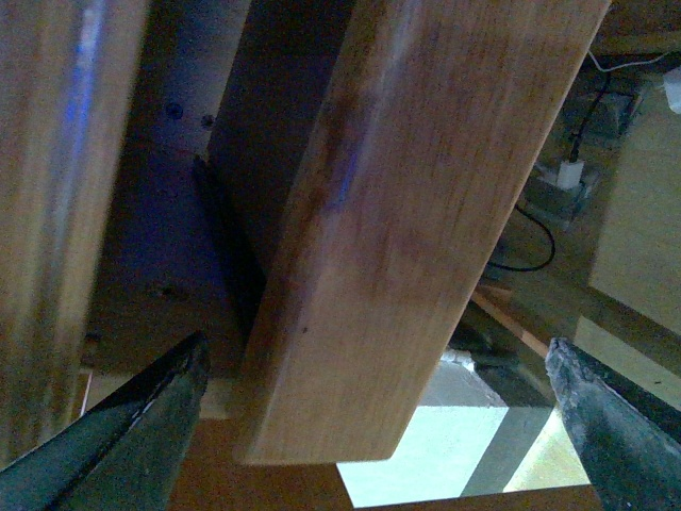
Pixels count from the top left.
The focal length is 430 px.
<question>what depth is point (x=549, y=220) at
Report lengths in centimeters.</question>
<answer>around 82.9 cm</answer>
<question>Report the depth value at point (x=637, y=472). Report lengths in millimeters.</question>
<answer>around 75 mm</answer>
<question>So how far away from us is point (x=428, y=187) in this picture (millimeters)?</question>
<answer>around 92 mm</answer>
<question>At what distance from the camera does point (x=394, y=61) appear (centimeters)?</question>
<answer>around 8.0 cm</answer>
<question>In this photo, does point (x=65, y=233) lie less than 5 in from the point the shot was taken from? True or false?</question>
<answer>true</answer>
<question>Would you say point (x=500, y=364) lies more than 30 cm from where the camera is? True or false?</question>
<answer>true</answer>
